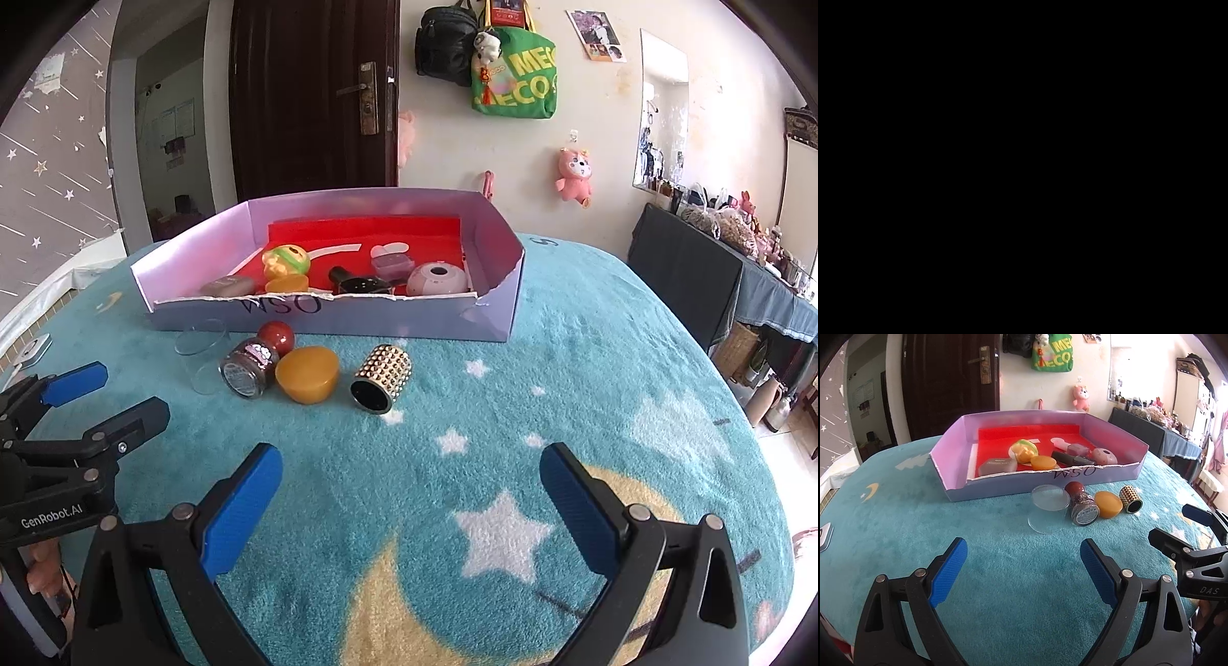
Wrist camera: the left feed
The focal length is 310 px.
The true width of the gold-studded cylinder at (382,379) is two centimetres.
In camera coordinates, the gold-studded cylinder at (382,379) has a depth of fifteen centimetres.
The longest visible dimension of the gold-studded cylinder at (382,379) is four centimetres.
The direct distance between the teal star-and-moon blanket at (562,368) and the lilac cardboard box at (409,320) works out to ten centimetres.
The teal star-and-moon blanket at (562,368) sits nineteen centimetres from the camera.
